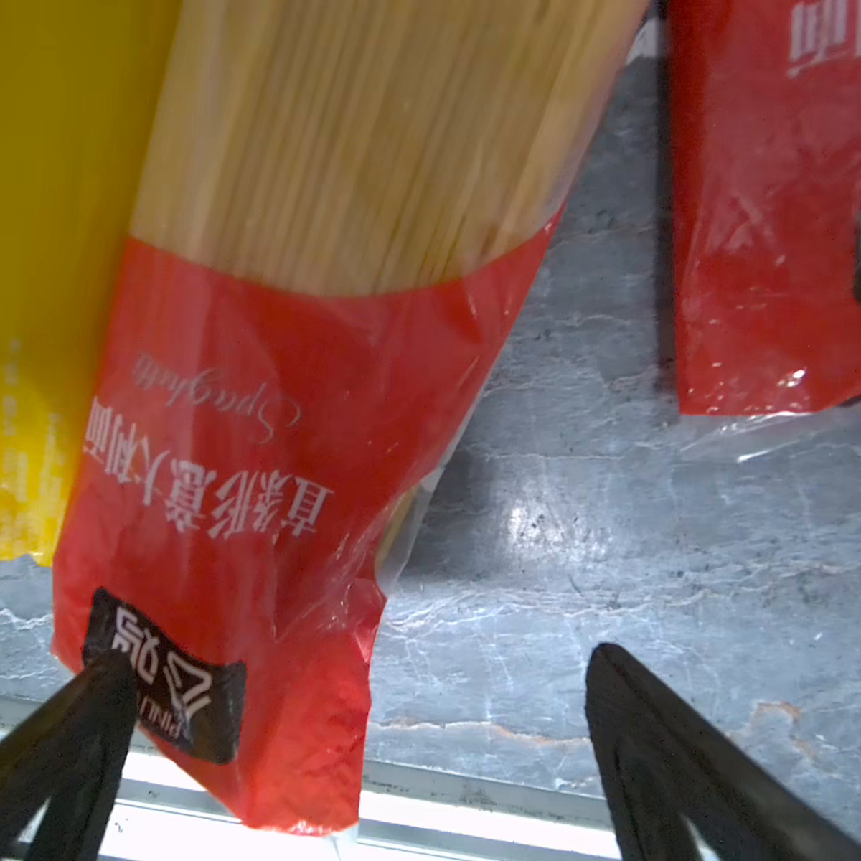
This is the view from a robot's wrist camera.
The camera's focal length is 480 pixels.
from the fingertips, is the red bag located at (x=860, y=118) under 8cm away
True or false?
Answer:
False.
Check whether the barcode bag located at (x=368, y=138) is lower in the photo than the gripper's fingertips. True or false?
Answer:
False.
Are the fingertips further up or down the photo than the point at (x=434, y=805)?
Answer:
Up.
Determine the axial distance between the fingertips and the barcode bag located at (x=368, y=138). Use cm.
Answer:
2.5
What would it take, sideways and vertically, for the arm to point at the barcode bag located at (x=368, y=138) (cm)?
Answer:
right 0.1, up 9.0
